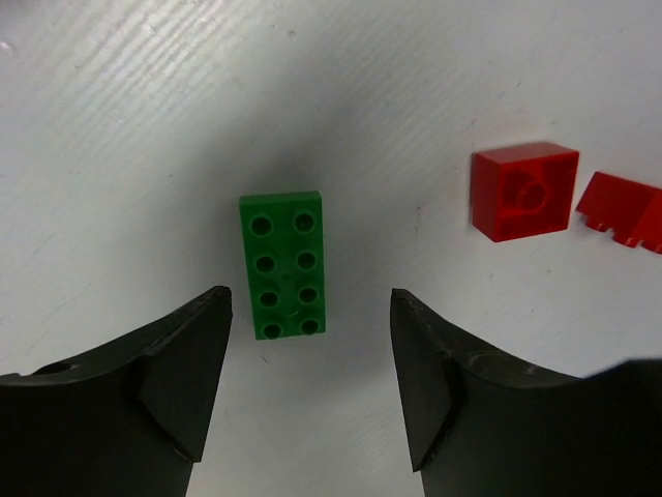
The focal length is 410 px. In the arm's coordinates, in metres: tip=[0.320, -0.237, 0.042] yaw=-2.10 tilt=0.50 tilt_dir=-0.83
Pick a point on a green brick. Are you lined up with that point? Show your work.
Green brick: at (281, 225)
Where the gripper would land: (303, 276)
Gap right in the image ≈ -0.007 m
Gap up in the image ≈ 0.022 m
Image right, in the arm's axes = (cos(yaw), sin(yaw)) = (cos(-2.10), sin(-2.10)) = (-0.505, -0.863)
Image up, in the arm's axes = (-sin(yaw), cos(yaw)) = (0.863, -0.505)
Move = gap right × image right + gap up × image up = -0.007 × (-0.505, -0.863) + 0.022 × (0.863, -0.505) = (0.023, -0.005) m
Target = tip + move = (0.320, -0.237) + (0.023, -0.005) = (0.343, -0.242) m
Length of the move = √(0.023² + (-0.005)²) = 0.024 m
Lined up (within 0.02 m)? 0.024 ≥ 0.02, so no
